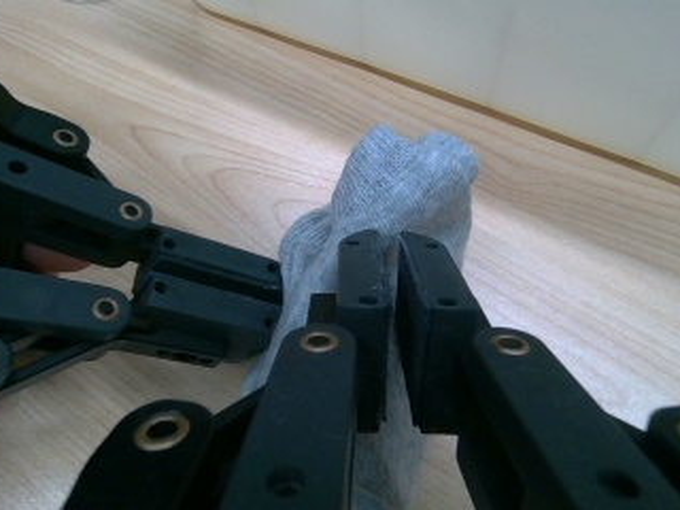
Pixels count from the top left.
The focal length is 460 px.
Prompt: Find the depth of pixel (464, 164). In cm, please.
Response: The z-distance from the camera to pixel (464, 164) is 9.5 cm.

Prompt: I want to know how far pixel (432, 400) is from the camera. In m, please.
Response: The z-distance from the camera to pixel (432, 400) is 0.075 m.

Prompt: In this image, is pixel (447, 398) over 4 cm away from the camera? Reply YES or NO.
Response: YES.

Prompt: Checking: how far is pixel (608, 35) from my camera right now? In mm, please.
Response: The distance from the camera to pixel (608, 35) is 134 mm.

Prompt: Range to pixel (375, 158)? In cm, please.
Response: From where the picture was taken, pixel (375, 158) is about 9.4 cm away.

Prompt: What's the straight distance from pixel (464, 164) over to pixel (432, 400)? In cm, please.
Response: In the real scene, pixel (464, 164) and pixel (432, 400) are separated by 4.8 cm, point to point.

